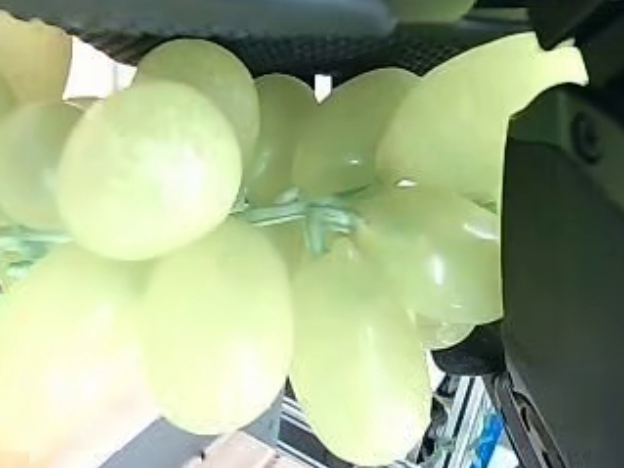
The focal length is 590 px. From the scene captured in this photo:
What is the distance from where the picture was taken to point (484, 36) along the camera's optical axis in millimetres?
88

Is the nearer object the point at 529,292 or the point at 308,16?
the point at 308,16

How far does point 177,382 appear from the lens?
0.269 ft

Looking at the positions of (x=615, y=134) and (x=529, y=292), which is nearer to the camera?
(x=615, y=134)

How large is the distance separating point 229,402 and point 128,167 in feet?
0.112

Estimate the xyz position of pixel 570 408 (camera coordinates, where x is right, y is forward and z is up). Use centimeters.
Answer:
(3.6, 8.2, -2.4)

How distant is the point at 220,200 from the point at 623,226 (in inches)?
1.93

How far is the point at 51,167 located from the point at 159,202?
2.2 centimetres

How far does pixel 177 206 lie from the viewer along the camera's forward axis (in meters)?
0.078

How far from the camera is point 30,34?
3.85 inches

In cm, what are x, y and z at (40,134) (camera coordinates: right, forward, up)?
(-4.0, 8.8, 1.5)

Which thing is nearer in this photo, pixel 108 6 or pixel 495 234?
pixel 108 6

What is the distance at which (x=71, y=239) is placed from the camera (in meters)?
0.094

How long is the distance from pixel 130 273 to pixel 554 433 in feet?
0.227

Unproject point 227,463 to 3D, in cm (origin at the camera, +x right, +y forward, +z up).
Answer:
(-10.1, 70.1, -27.5)

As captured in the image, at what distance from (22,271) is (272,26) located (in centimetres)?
6.2

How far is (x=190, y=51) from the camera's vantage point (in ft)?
0.276

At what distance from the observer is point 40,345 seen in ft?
0.286

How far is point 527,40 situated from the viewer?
0.083 metres

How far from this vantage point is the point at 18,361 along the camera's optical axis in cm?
8.8

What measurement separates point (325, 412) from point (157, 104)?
53mm
